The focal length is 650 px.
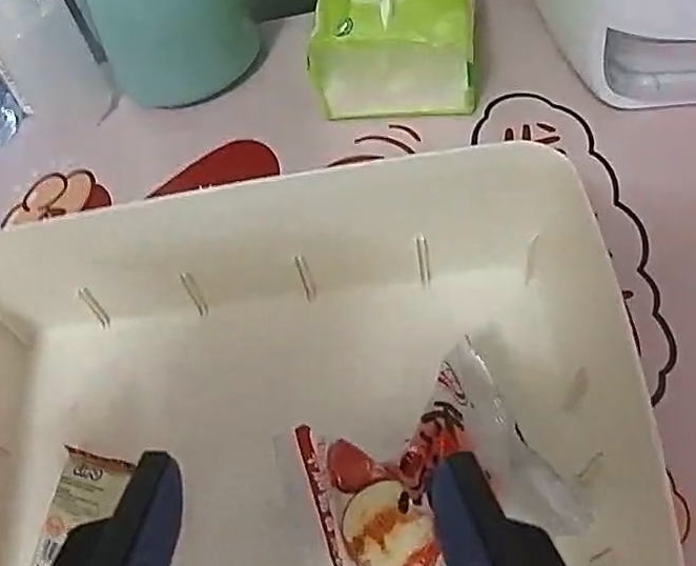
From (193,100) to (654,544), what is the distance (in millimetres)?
401

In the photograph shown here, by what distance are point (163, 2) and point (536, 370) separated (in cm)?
31.6

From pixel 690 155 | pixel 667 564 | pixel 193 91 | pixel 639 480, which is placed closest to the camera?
pixel 667 564

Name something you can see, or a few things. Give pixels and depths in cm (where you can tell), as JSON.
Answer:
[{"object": "beige LiPO packet", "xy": [77, 490], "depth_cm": 28.2}, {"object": "red-and-clear snack packet", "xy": [388, 511]}]

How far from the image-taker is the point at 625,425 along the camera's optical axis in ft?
0.685

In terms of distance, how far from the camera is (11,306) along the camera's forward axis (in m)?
0.328

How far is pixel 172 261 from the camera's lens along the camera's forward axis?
310 millimetres

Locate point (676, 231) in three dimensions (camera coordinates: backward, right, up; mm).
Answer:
(-329, 186, 29)

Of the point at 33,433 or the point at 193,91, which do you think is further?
the point at 193,91

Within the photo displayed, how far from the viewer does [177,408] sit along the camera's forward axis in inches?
12.39

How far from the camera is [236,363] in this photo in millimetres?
324

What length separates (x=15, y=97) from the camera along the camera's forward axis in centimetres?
46.8

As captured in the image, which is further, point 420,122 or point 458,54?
point 420,122

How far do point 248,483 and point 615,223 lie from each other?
0.787 feet

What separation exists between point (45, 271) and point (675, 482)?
328mm

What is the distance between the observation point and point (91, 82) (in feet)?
1.449

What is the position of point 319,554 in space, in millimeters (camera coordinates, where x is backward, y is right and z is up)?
(-266, -12, -120)

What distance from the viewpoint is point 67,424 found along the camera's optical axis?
1.048 feet
